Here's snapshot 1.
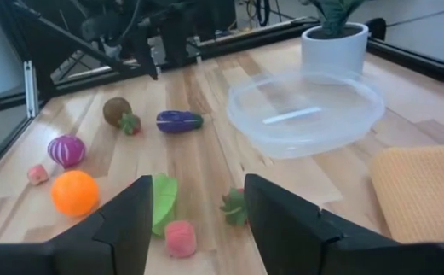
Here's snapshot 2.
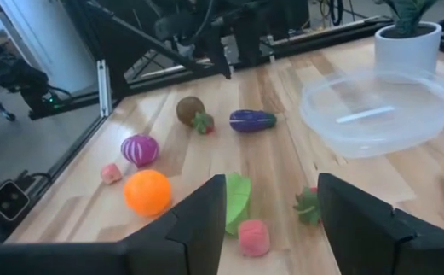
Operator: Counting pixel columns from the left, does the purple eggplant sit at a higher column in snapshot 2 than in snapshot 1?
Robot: Yes
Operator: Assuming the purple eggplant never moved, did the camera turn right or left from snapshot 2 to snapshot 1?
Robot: Right
